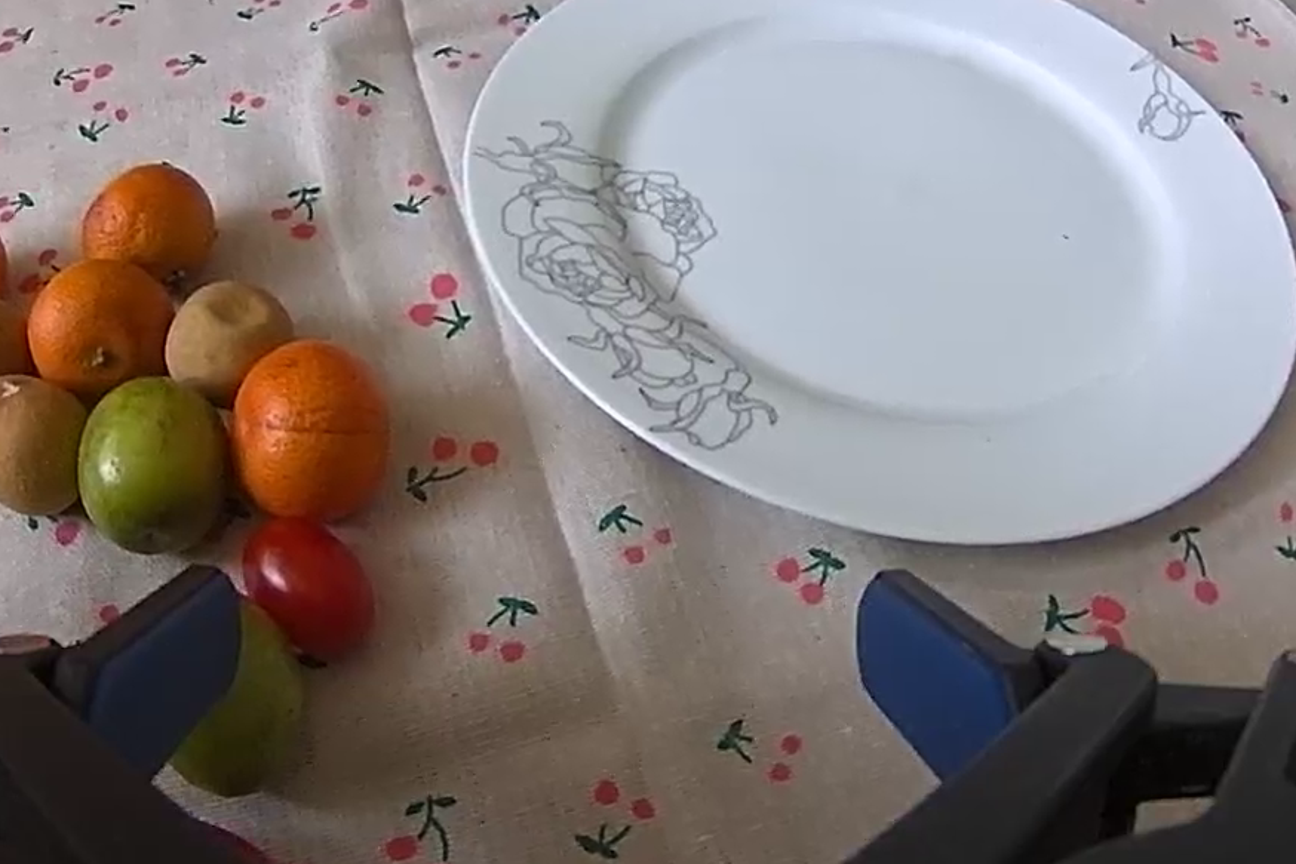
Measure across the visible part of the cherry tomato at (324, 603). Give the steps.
Physical span ≈ 2.8 cm
Edge pixels: (254, 525), (362, 646)
Span in the image = √((362 − 254)² + (646 − 525)²) = 162 px
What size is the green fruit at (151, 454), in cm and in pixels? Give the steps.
Physical span ≈ 3.1 cm
Edge pixels: (145, 380), (160, 553)
Span in the image = √((160 − 145)² + (553 − 380)²) = 174 px
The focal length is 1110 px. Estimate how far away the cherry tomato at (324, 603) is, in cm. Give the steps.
Depth = focal length × physical span ÷ span in the image = 1110 × 2.8 ÷ 162 = 19.2 cm
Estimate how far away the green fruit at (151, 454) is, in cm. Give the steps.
Depth = focal length × physical span ÷ span in the image = 1110 × 3.1 ÷ 174 = 19.8 cm
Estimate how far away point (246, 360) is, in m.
0.204
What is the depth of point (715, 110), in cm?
27.3
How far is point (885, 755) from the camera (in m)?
0.168
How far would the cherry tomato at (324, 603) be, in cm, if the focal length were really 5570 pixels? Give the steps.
Depth = focal length × physical span ÷ span in the image = 5570 × 2.8 ÷ 162 = 96.3 cm
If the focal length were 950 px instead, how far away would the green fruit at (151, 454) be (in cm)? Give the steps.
Depth = focal length × physical span ÷ span in the image = 950 × 3.1 ÷ 174 = 16.9 cm
